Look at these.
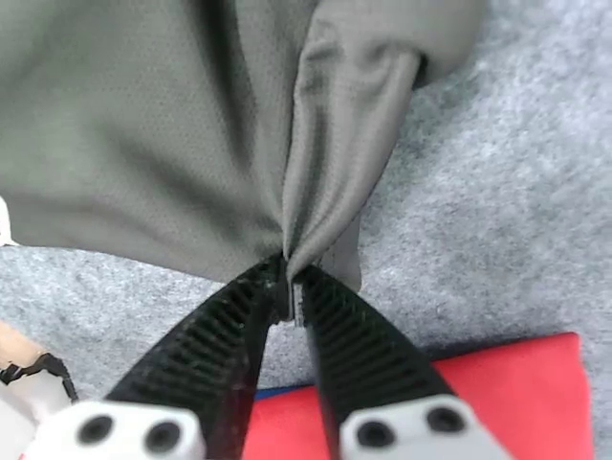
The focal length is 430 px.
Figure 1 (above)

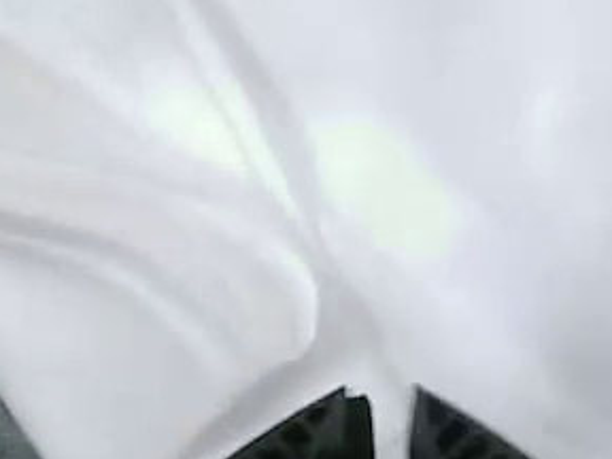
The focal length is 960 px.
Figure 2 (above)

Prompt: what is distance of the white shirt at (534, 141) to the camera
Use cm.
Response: 16.5

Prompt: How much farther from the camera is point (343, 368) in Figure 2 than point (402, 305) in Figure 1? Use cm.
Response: 2.7

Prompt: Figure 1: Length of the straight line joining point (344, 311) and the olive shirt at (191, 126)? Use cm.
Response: 6.9

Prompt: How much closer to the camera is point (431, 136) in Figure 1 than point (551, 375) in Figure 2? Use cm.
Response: 5.5

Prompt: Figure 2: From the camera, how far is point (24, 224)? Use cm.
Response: 18.2

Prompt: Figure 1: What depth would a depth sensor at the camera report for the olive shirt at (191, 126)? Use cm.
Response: 12.8

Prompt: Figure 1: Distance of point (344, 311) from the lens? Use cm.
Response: 11.0

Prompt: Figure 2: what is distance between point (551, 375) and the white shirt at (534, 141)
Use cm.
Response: 4.5

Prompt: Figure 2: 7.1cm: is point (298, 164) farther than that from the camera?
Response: yes

